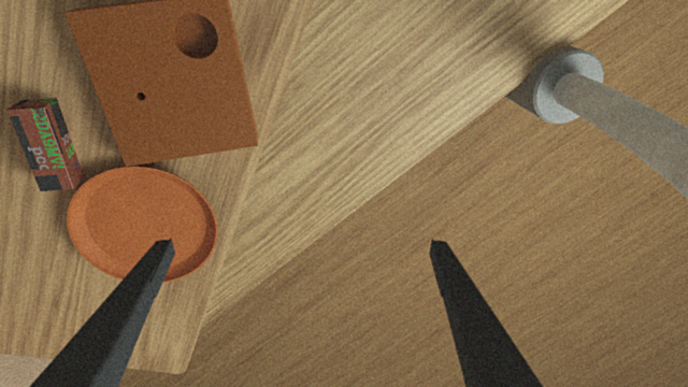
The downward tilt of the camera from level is 59 degrees.
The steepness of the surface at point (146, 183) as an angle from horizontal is 0 degrees.
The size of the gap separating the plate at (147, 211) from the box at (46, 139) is 0.004 m.
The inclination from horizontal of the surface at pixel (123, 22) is 0 degrees.
